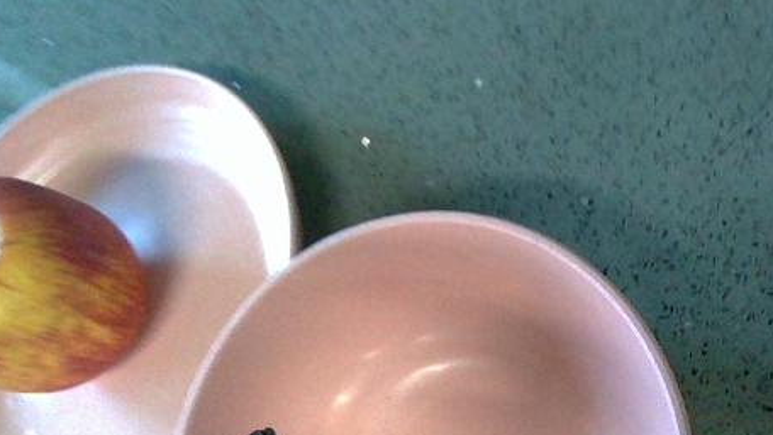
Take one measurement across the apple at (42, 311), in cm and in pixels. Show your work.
True span ≈ 7.0 cm
Endpoints: (42, 187), (42, 391)
Span in pixels = 391 - 187 = 204 px
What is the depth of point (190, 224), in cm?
26.7
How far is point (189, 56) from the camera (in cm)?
30.7
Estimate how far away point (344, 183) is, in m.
0.257
